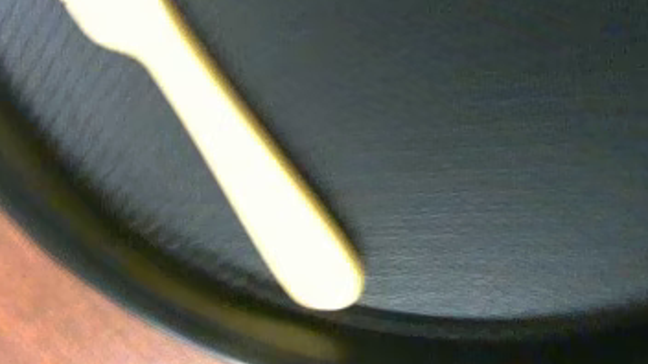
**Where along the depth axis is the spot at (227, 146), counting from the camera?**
The depth is 7.4 inches.

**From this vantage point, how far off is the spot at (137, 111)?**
Its depth is about 7.4 inches.

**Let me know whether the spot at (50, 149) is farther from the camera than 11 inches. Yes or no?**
no

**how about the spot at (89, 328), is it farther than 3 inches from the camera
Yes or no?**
yes

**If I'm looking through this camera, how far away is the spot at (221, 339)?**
7.5 inches or so.

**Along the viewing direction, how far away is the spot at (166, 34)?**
Around 7.2 inches.

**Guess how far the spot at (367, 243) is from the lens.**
7.4 inches.

